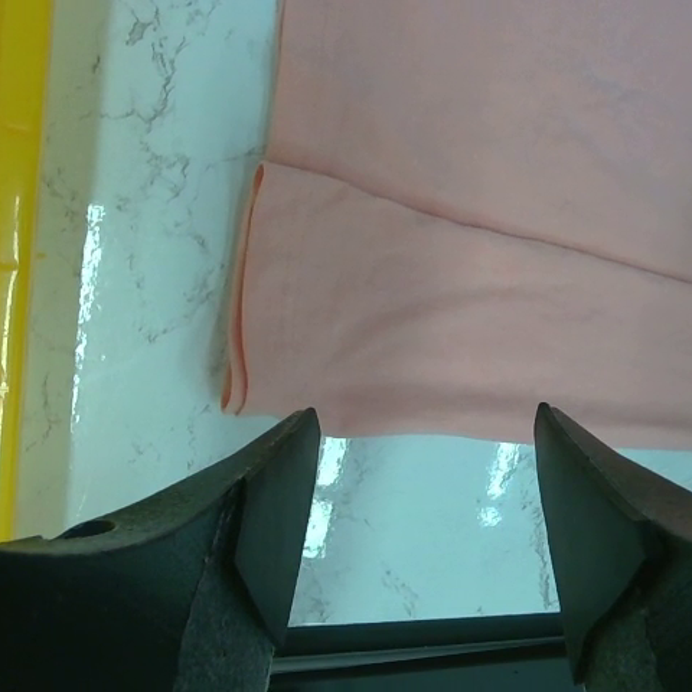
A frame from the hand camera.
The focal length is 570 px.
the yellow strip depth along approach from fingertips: 14.4 cm
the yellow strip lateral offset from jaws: Left 15.7 cm
